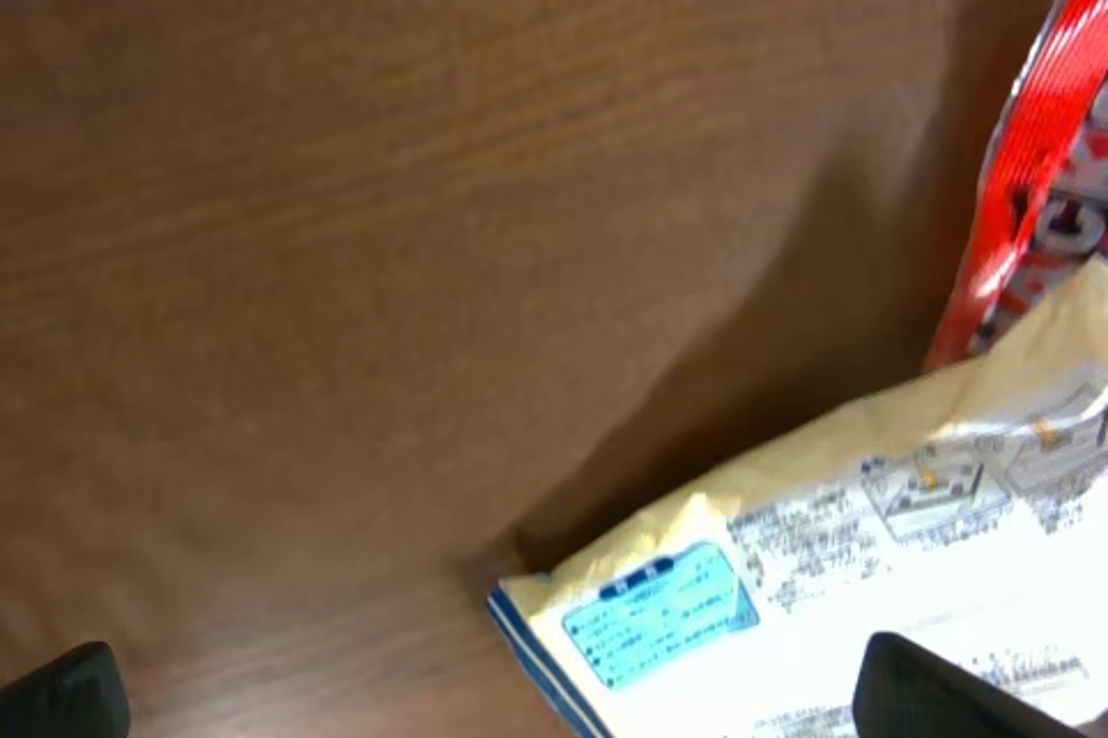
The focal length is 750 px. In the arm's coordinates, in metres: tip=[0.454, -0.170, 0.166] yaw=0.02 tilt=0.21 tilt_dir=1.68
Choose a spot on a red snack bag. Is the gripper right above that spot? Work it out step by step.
Red snack bag: at (1104, 182)
Spot straight below the gripper: (503, 391)
Error right in the picture ≈ 0.175 m
Error up in the picture ≈ 0.071 m
Picture right, in the arm's axes = (cos(yaw), sin(yaw)) = (cos(0.02), sin(0.02)) = (1.000, 0.020)
Picture up, in the arm's axes = (-sin(yaw), cos(yaw)) = (-0.020, 1.000)
Move = error right · picture right + error up · picture up = 0.175 · (1.000, 0.020) + 0.071 · (-0.020, 1.000) = (0.174, 0.074) m
Target = tip + move = (0.454, -0.170) + (0.174, 0.074) = (0.628, -0.096) m
Distance to move = √(0.174² + 0.074²) = 0.189 m
Lined up (within 0.02 m)? 0.189 ≥ 0.02, so no
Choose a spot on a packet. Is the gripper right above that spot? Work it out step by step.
Packet: at (982, 516)
Spot straight below the gripper: (503, 391)
Error right in the picture ≈ 0.137 m
Error up in the picture ≈ -0.022 m
Picture right, in the arm's axes = (cos(yaw), sin(yaw)) = (cos(0.02), sin(0.02)) = (1.000, 0.020)
Picture up, in the arm's axes = (-sin(yaw), cos(yaw)) = (-0.020, 1.000)
Move = error right · picture right + error up · picture up = 0.137 · (1.000, 0.020) + (-0.022) · (-0.020, 1.000) = (0.137, -0.019) m
Target = tip + move = (0.454, -0.170) + (0.137, -0.019) = (0.591, -0.189) m
Distance to move = √(0.137² + (-0.019)²) = 0.138 m
Lined up (within 0.02 m)? 0.138 ≥ 0.02, so no
